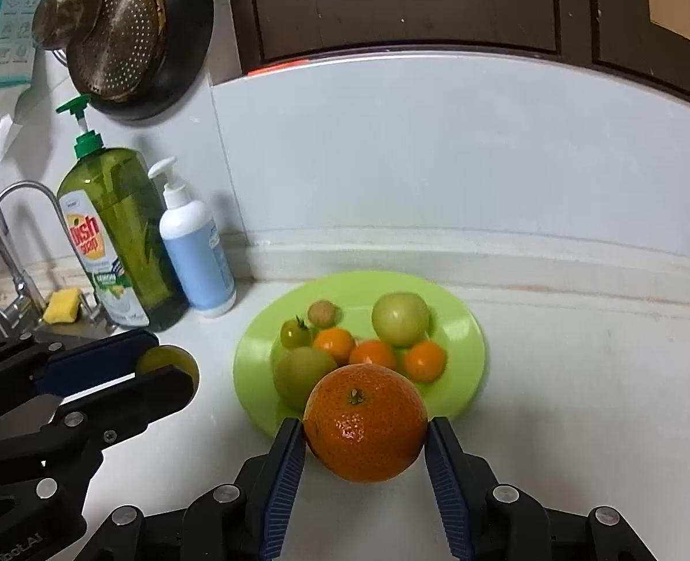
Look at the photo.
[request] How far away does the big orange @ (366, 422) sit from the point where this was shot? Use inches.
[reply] Close to 3.9in.
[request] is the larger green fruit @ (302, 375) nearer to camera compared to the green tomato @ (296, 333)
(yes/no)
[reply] Yes
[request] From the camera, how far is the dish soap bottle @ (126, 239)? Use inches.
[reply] The dish soap bottle @ (126, 239) sits about 12.7in away.
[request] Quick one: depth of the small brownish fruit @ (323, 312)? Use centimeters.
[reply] Looks like 33.4cm.
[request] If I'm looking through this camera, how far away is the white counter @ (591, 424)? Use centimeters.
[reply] The white counter @ (591, 424) sits about 21.6cm away.
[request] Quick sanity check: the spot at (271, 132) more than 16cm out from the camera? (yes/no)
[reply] Yes
